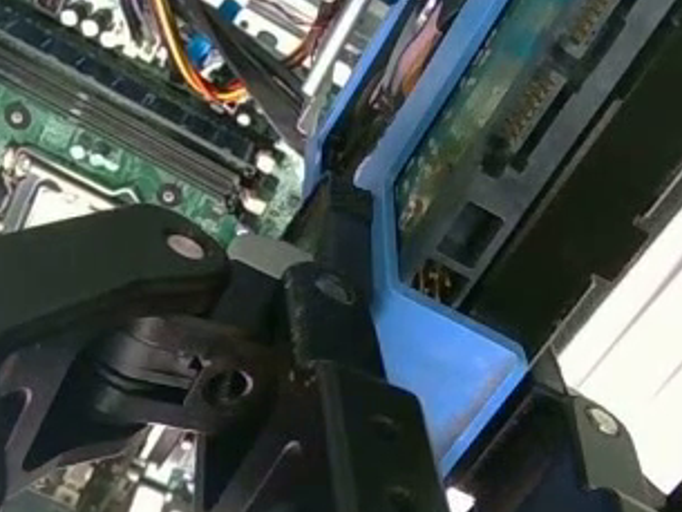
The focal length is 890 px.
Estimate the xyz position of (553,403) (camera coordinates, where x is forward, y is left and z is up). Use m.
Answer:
(0.128, -0.031, -0.022)

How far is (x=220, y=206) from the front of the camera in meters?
0.418

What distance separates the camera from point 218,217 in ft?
1.386

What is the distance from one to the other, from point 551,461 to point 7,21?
1.098 feet

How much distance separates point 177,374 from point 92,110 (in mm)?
314

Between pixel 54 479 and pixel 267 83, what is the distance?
0.857 feet

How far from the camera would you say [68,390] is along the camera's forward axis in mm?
103

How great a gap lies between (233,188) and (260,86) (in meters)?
0.084

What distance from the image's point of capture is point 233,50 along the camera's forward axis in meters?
0.336

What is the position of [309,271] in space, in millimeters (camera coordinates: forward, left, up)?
(118, 4, -2)

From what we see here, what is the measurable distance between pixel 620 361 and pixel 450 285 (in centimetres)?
36.3

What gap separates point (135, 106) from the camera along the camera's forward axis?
0.399 meters

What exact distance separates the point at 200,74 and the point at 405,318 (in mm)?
252

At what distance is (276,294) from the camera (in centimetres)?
11.6

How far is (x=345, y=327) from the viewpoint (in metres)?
0.109

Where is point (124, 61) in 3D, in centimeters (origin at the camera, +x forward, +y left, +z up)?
(38.6, 9.2, 8.3)

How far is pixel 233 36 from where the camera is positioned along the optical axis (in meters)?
0.335

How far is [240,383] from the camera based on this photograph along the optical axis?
11.0 cm
